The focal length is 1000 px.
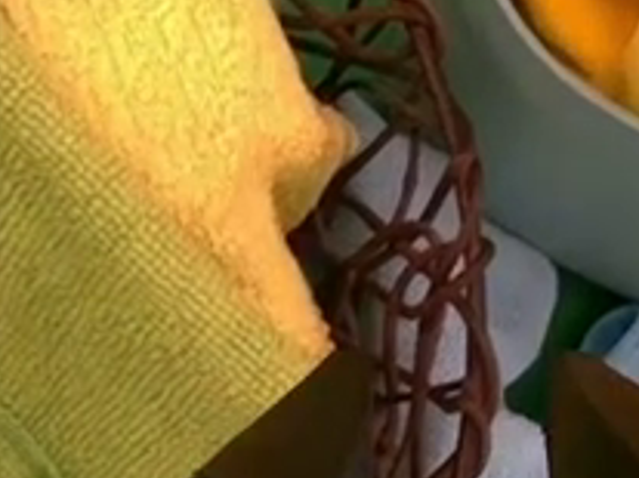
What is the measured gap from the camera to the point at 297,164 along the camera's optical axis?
0.690 ft

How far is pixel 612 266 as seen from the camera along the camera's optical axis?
0.289m

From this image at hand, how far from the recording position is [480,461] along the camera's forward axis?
0.191 meters

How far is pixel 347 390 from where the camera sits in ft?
0.304

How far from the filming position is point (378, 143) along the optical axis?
238 mm

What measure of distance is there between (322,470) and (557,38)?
211 millimetres

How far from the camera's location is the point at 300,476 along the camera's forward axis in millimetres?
74

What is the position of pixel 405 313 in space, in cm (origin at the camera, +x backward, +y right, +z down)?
(-21.7, 1.9, 1.6)

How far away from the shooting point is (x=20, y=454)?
0.584ft

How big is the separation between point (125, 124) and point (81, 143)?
1.8 centimetres

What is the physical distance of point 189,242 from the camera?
17.3cm

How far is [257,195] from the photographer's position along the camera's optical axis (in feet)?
0.652

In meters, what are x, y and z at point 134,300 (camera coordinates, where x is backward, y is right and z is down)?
(-0.167, -0.031, 0.010)

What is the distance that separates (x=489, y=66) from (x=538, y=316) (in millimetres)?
95

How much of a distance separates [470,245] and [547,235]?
9.5cm

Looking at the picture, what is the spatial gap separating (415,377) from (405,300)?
18mm

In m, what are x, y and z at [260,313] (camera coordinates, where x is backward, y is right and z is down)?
(-0.182, -0.011, 0.013)

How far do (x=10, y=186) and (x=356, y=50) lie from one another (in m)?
0.096
